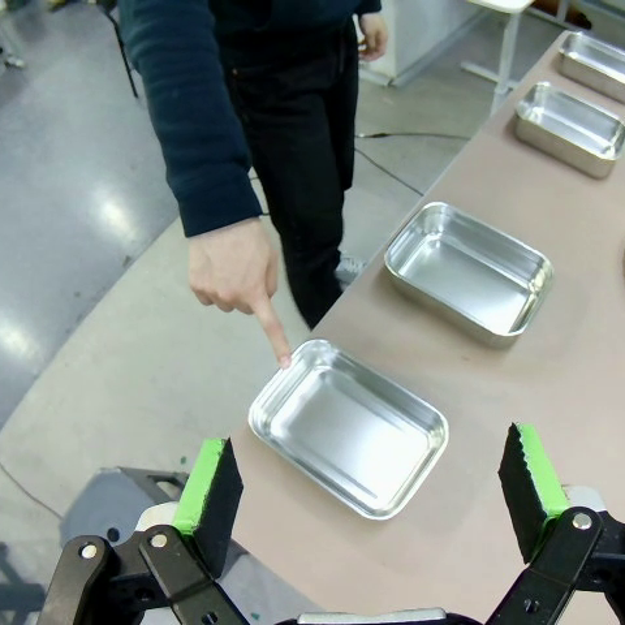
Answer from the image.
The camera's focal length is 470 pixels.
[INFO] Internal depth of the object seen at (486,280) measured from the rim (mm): 55 millimetres
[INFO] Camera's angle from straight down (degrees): 29°
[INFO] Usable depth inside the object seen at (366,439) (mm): 50 millimetres
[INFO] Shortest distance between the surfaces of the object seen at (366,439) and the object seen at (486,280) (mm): 96 millimetres
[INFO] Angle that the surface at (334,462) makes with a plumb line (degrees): 89°
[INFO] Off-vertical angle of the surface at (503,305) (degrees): 90°
